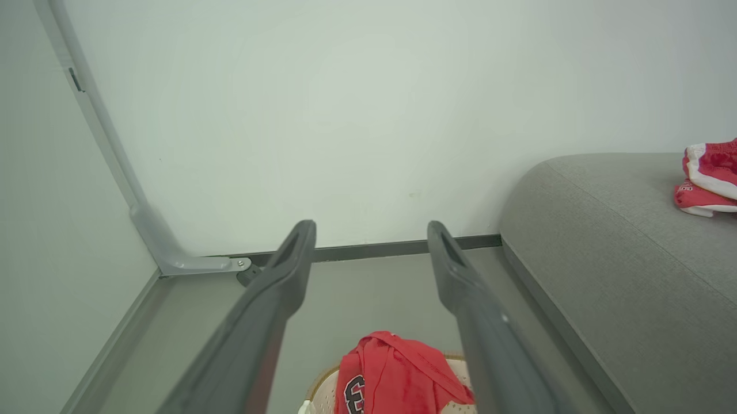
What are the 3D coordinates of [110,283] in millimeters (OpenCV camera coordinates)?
(-502, 128, 521)

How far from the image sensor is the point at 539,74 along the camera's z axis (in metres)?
0.59

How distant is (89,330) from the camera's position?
1.527 feet

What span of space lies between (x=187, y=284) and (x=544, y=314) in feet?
2.97

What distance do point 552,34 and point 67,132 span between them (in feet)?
3.00

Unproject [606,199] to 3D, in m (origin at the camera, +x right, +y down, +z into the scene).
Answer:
(0.433, -0.034, 0.498)

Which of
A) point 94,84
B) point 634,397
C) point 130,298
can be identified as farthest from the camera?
point 130,298

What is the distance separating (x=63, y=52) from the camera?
0.43 m

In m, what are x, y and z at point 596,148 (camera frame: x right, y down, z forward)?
(0.594, -0.183, 0.714)

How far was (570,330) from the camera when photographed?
1.764 feet

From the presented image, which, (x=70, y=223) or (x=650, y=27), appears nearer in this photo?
(x=70, y=223)

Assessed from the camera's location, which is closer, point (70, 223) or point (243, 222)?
point (70, 223)

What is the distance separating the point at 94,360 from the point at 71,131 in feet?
1.33

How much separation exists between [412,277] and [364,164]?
336 millimetres

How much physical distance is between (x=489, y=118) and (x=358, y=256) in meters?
0.49

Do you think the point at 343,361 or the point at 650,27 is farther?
the point at 650,27

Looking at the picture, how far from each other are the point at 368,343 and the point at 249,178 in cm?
44.0

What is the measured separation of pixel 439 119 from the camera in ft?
2.03

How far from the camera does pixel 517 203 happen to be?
690mm

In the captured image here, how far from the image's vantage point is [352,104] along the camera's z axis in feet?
1.89

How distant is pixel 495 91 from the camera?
0.60 m

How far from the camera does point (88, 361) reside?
1.500 feet

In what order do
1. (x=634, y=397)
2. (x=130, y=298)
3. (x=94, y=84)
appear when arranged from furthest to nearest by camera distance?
(x=130, y=298)
(x=94, y=84)
(x=634, y=397)
